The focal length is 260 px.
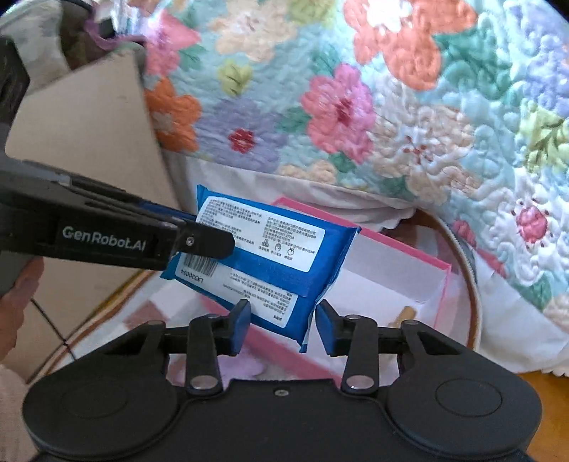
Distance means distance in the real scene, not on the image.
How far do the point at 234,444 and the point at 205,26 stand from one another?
0.514 metres

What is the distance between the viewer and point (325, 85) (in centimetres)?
34.3

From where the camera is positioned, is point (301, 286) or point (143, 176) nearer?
point (301, 286)

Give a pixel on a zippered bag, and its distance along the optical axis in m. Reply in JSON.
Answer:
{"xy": [462, 256], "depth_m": 0.293}

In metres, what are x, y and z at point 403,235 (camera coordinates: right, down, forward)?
(0.214, -0.017, 0.432)

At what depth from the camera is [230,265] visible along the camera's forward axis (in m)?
0.144

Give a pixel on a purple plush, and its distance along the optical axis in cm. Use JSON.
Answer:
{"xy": [242, 366], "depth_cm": 31.3}

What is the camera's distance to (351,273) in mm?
418

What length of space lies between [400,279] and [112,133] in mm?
490

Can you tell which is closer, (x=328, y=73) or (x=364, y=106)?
(x=364, y=106)

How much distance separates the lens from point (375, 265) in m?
0.384

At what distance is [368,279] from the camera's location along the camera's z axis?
408 millimetres

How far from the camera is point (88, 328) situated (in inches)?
14.68

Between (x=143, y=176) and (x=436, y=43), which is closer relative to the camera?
(x=436, y=43)

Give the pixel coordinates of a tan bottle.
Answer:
(405, 314)

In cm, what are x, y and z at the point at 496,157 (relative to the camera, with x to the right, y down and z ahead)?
(20.8, -8.4, 18.3)

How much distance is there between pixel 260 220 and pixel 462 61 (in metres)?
0.230

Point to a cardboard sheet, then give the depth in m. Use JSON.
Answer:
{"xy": [89, 124], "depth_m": 0.274}

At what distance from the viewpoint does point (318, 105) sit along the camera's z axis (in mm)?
369

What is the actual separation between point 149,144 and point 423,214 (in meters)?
0.454

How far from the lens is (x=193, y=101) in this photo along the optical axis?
381 millimetres
